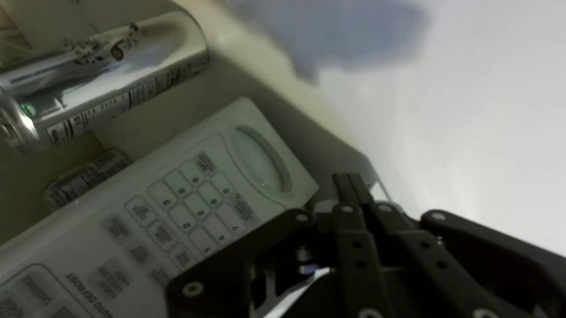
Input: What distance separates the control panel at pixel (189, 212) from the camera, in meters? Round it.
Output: 0.20 m.
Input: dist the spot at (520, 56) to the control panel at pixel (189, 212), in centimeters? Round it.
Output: 20 cm.
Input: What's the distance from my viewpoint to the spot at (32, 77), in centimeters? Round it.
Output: 18 cm.
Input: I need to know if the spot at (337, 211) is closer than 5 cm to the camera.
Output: No.
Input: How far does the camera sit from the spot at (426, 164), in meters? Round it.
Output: 0.22 m.
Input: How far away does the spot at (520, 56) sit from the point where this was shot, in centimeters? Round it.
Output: 16 cm.
